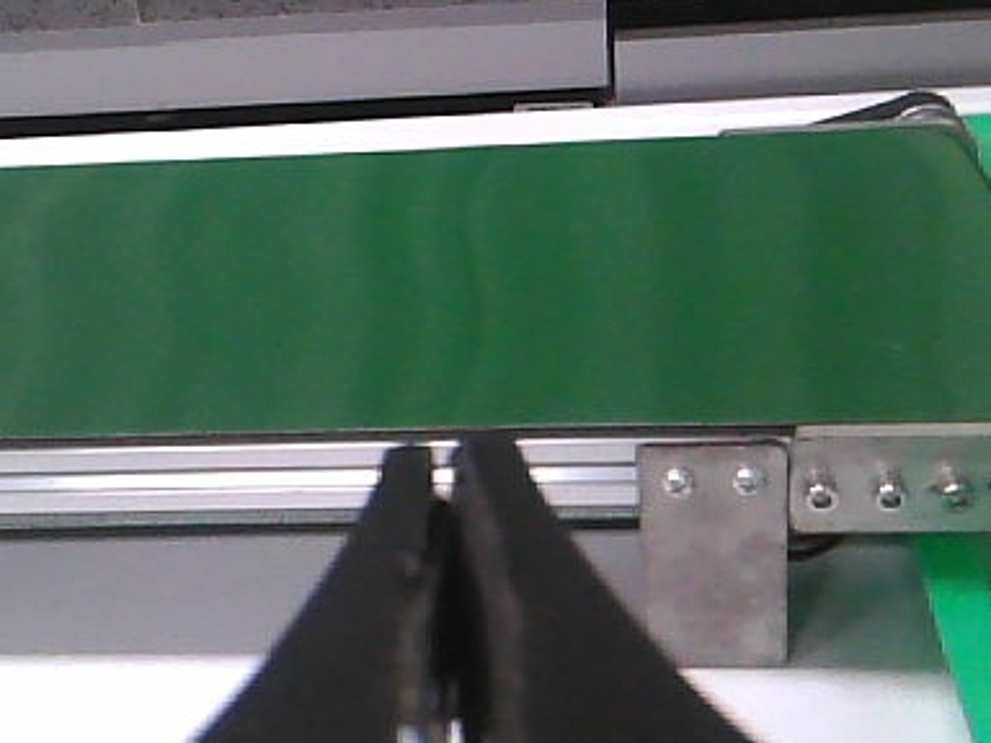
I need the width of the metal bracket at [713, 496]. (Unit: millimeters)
33 mm.
